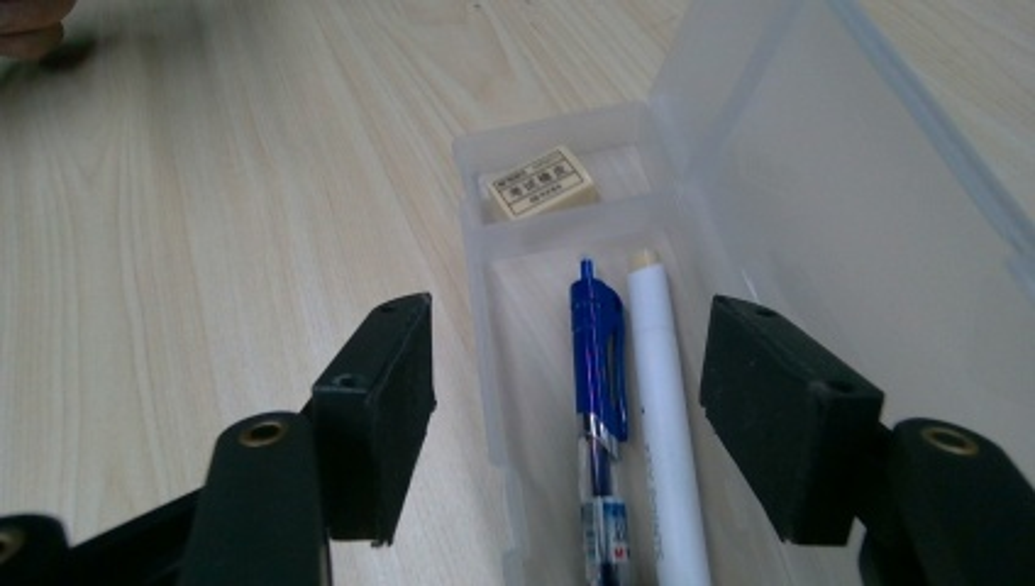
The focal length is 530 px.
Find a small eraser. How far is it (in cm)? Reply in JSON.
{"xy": [548, 186], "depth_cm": 18.5}
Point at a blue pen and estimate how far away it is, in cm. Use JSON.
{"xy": [599, 321], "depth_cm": 16.1}
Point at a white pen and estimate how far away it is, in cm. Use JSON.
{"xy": [679, 553], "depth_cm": 12.8}
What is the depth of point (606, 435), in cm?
14.5
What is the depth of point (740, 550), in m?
0.137
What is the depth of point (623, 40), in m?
0.238
